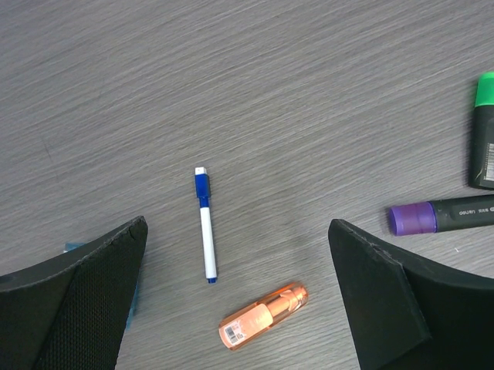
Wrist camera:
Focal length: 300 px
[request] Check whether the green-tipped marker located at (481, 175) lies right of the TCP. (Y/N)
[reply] Y
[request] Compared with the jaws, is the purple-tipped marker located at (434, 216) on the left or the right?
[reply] right
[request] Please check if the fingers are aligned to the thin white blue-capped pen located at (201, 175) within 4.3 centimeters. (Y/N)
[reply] N
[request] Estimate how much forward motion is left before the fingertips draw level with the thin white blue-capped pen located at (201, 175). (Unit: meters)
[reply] 0.116 meters
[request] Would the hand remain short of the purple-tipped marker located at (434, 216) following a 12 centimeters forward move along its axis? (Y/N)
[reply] N
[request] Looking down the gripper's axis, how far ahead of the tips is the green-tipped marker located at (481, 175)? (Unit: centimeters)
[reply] 8.8 centimeters
